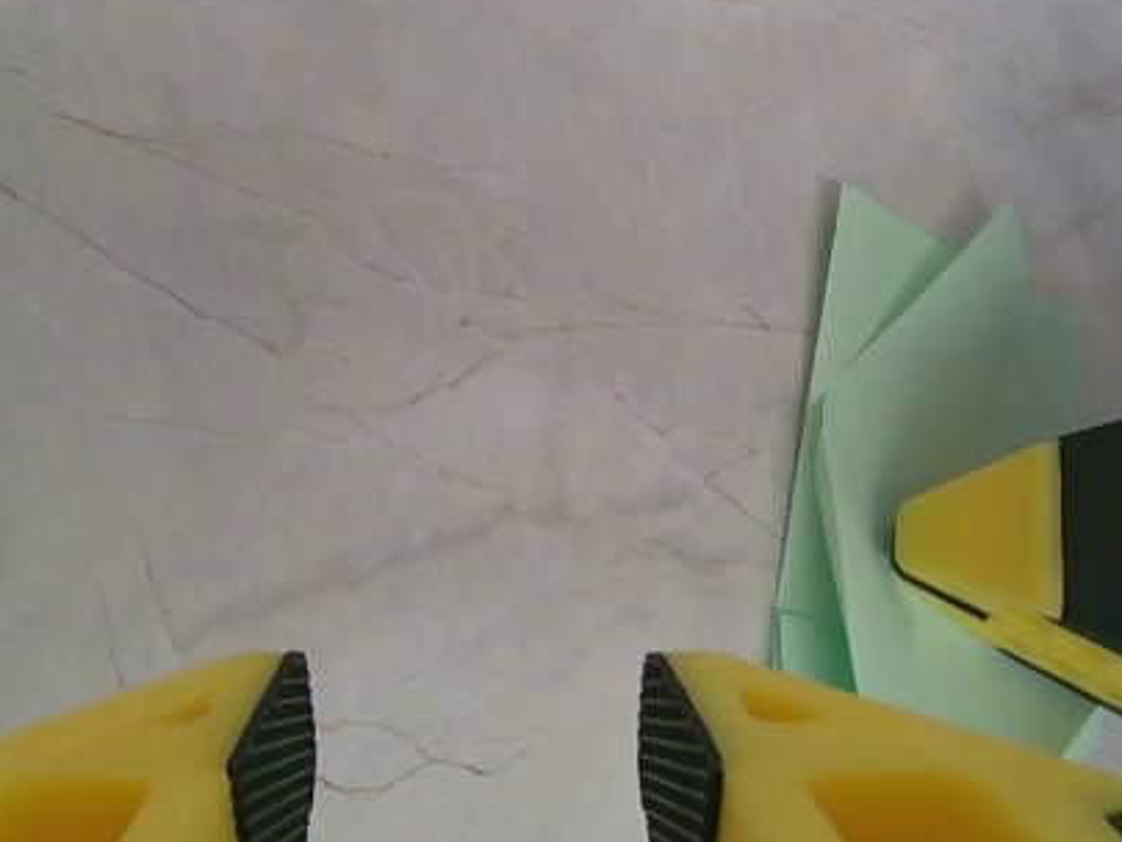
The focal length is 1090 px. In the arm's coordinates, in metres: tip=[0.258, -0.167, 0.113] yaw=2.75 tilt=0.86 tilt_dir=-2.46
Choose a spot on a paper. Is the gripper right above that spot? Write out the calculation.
Paper: at (898, 433)
Where the gripper would land: (179, 659)
Error right in the image ~ 0.167 m
Error up in the image ~ 0.047 m
Image right, in the arm's axes = (cos(yaw), sin(yaw)) = (cos(2.75), sin(2.75)) = (-0.924, 0.382)
Image up, in the arm's axes = (-sin(yaw), cos(yaw)) = (-0.382, -0.924)
Move = error right * image right + error up * image up = 0.167 * (-0.924, 0.382) + 0.047 * (-0.382, -0.924) = (-0.172, 0.020) m
New position = tip + move = (0.258, -0.167) + (-0.172, 0.020) = (0.086, -0.147) m
Length of the move = sqrt((-0.172)**2 + 0.020**2) = 0.173 m
Lined up (within 0.02 m)? 0.173 >= 0.02, so no
